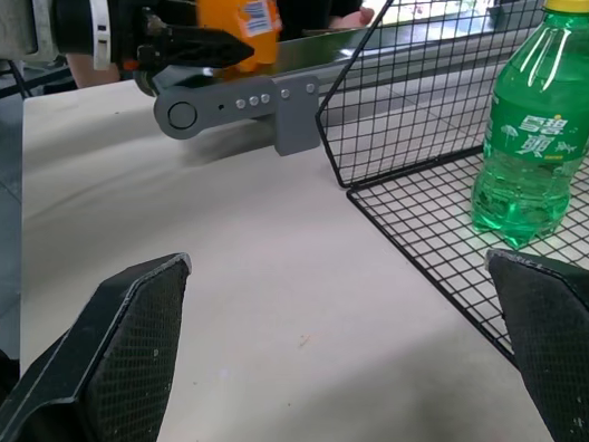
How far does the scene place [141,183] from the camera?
378mm

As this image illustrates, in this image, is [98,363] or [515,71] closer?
[98,363]

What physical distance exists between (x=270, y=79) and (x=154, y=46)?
94 millimetres

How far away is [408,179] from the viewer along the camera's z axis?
37.1 cm

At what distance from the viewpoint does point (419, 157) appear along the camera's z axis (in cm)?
39.3

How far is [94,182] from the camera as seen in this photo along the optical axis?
15.09 inches

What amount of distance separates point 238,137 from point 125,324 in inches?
15.12

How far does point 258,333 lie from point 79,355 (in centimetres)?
18.7

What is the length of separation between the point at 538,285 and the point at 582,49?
0.700ft

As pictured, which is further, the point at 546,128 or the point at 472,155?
the point at 472,155

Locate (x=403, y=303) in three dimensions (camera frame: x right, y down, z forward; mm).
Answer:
(65, 49, 259)

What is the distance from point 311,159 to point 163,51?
0.150m

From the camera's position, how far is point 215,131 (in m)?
0.451

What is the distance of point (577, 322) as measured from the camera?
69 mm

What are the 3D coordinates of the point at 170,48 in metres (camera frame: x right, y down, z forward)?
(-0.091, -0.126, 0.327)

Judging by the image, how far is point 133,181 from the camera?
38.0 cm

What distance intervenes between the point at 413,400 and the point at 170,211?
0.738 ft

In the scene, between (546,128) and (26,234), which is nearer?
(546,128)

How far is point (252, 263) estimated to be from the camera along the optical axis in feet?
0.949

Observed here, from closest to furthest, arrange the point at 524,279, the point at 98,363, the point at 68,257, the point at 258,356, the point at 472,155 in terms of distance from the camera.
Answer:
the point at 98,363 → the point at 524,279 → the point at 258,356 → the point at 68,257 → the point at 472,155

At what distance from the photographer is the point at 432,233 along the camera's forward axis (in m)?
0.312

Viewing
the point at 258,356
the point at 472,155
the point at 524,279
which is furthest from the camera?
the point at 472,155

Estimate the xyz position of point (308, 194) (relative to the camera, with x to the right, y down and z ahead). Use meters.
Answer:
(0.011, -0.021, 0.355)
